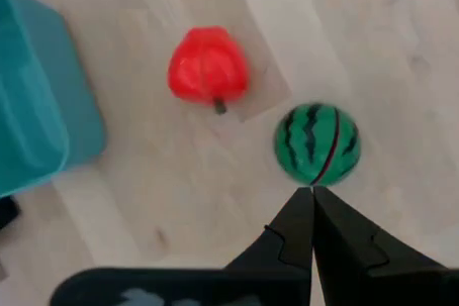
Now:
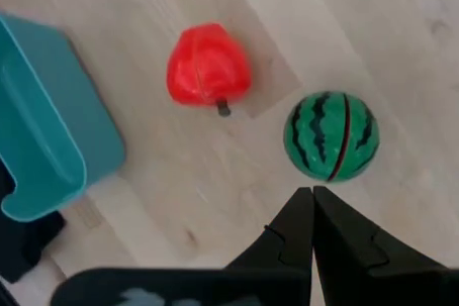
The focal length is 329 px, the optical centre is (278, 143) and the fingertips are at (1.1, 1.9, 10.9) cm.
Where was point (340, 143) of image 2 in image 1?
[329, 148]
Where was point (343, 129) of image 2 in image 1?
[332, 136]
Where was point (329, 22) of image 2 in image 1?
[323, 42]
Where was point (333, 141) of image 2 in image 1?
[321, 147]
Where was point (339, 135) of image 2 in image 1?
[328, 141]
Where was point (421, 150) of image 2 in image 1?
[392, 168]
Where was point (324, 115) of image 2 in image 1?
[316, 121]
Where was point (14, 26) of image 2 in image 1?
out of view
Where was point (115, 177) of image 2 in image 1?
[89, 167]
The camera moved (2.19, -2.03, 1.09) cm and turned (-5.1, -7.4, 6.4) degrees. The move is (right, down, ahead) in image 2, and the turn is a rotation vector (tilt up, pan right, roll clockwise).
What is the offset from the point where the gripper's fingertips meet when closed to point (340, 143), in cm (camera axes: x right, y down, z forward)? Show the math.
In image 1: (329, 148)
Lens distortion: small
With the camera's turn undone = (329, 148) rotated by (5.1, 7.4, -6.4) degrees = (372, 110)
Shift in y = 110 - 143 = -33 px
Pixels from centre = 110 - 143 = -33 px
Depth = (focal length × move down - pixels from centre × move ahead) / shift = (329 × (-2.03) - (-33) × 1.09) / (-33) = (-667.87 - (-35.97)) / (-33) = -631.9 / (-33) = 19.1 cm
Right of the camera = (x - centre x) × depth / focal length = (340 - 278) × 19.1 / 329 = 3.6 cm
Down from the camera = (y - centre y) × depth / focal length = (143 - 143) × 19.1 / 329 = 0.0 cm
From the fingertips = (right, down, depth) - fingertips = (3.6, 0.0, 19.1) - (1.1, 1.9, 10.9) = (2.5, -1.9, 8.2) cm
If I closed now, would that point be between the fingertips? no
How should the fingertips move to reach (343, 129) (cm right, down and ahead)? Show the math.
In image 1: (332, 136)
Lens distortion: small
With the camera's turn undone = (332, 136) rotated by (5.1, 7.4, -6.4) degrees = (374, 97)
Shift in y = 97 - 129 = -32 px
Pixels from centre = 97 - 143 = -46 px
Depth = (focal length × move down - pixels from centre × move ahead) / shift = (329 × (-2.03) - (-46) × 1.09) / (-32) = (-667.87 - (-50.14)) / (-32) = -617.73 / (-32) = 19.3 cm
Right of the camera = (x - centre x) × depth / focal length = (343 - 278) × 19.3 / 329 = 3.8 cm
Down from the camera = (y - centre y) × depth / focal length = (129 - 143) × 19.3 / 329 = -0.8 cm
From the fingertips = (right, down, depth) - fingertips = (3.8, -0.8, 19.3) - (1.1, 1.9, 10.9) = (2.7, -2.7, 8.4) cm
If I closed now, would that point be between the fingertips? no
